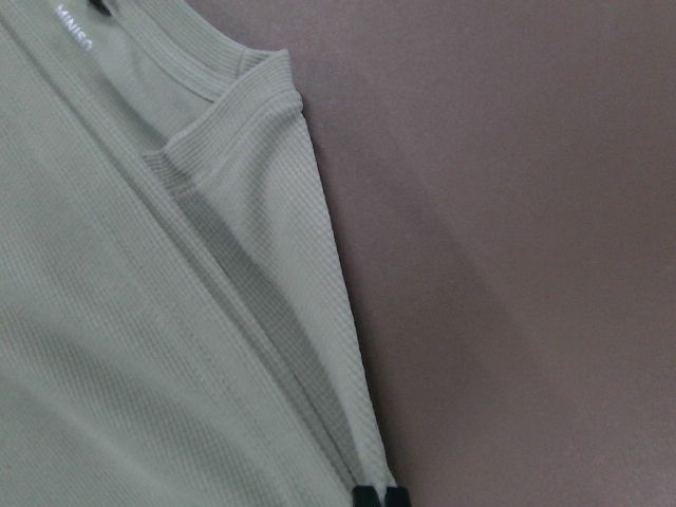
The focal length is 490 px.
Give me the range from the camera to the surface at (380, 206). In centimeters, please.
19.9
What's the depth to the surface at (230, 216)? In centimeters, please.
20.3
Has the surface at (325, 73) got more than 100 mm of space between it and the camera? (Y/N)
Y
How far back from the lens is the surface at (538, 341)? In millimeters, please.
192
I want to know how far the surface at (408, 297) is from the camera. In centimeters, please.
19.5
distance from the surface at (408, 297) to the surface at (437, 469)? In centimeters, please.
6.8
